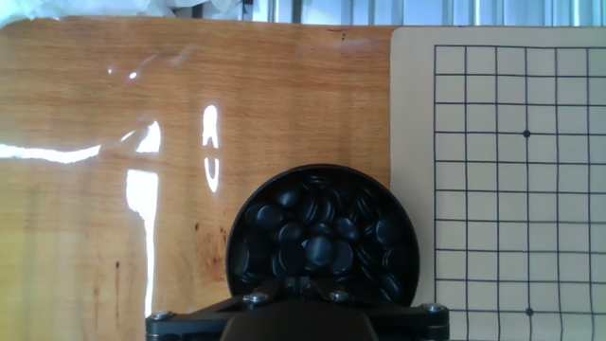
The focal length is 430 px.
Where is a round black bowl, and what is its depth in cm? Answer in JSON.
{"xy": [347, 195], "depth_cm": 30.0}
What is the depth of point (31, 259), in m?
0.329
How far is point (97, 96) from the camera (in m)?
0.335
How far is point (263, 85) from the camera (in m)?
0.337
